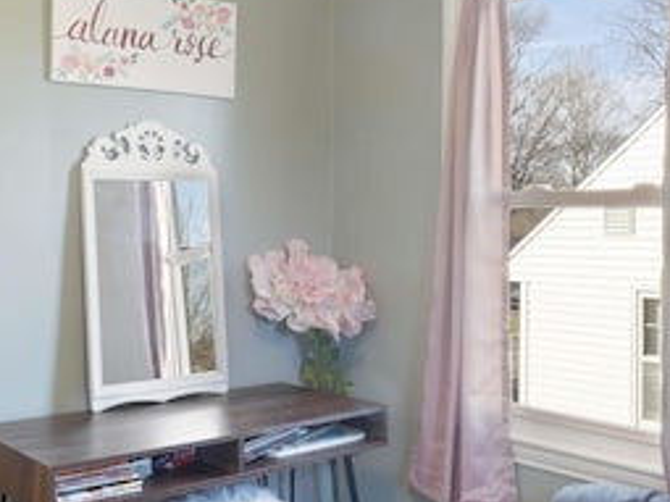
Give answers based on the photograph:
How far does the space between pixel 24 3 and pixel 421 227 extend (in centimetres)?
143

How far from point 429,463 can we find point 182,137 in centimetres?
130

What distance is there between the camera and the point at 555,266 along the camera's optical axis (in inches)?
109

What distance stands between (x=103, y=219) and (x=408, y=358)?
1.11 m

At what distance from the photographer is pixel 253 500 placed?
266cm

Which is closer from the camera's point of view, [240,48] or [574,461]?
[574,461]

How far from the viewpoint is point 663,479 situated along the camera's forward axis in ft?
7.91

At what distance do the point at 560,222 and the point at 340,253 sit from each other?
90cm

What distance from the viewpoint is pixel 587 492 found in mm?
2335

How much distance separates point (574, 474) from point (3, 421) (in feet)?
5.28

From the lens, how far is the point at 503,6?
109 inches

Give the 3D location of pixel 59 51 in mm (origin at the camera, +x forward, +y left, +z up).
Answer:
(2648, 816, 592)

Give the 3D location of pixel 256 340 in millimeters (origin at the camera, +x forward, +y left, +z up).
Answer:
(3175, 273, -303)

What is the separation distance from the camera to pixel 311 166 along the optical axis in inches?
131

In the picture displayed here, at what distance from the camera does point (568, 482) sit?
2.63 m

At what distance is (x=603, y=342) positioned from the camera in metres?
2.67

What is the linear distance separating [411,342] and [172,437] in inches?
37.8

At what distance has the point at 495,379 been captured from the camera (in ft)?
9.17

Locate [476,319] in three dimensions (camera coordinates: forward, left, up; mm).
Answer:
(2782, -425, -200)

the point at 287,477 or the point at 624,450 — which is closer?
the point at 624,450

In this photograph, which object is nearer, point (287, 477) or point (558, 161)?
point (558, 161)
